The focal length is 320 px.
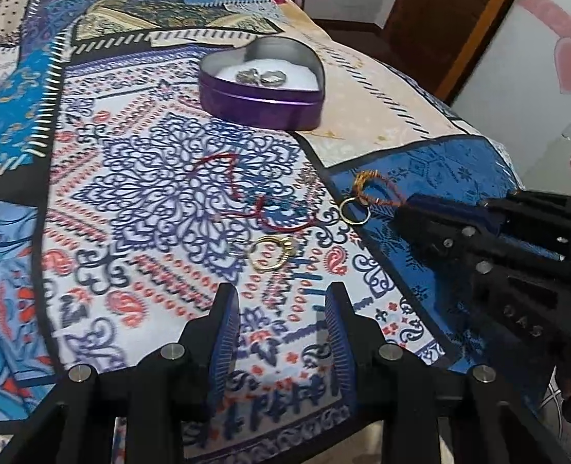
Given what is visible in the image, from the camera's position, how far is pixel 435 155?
217mm

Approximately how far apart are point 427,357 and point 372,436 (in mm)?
46

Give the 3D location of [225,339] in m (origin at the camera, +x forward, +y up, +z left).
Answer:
(0.092, -0.033, 0.018)

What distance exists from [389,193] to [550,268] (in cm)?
11.5

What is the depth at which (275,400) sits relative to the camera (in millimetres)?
113

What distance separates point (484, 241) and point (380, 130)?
0.132 metres

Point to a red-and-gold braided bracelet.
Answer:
(367, 185)

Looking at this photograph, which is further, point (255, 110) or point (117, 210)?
point (255, 110)

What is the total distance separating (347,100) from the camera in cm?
25.1

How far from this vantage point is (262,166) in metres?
0.195

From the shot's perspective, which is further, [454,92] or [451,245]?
[454,92]

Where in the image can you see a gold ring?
(354, 210)

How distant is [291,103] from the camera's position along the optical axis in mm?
204

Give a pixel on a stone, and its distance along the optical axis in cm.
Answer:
(269, 252), 16.2 cm

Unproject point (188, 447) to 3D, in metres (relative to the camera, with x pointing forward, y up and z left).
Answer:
(0.089, -0.077, 0.034)

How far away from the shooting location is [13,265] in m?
0.101

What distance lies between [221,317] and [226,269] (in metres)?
0.055

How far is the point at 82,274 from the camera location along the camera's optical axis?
0.370 ft

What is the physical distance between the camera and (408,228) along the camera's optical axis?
169mm

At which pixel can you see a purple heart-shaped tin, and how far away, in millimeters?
[261, 97], 201 millimeters

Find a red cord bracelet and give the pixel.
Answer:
(259,205)
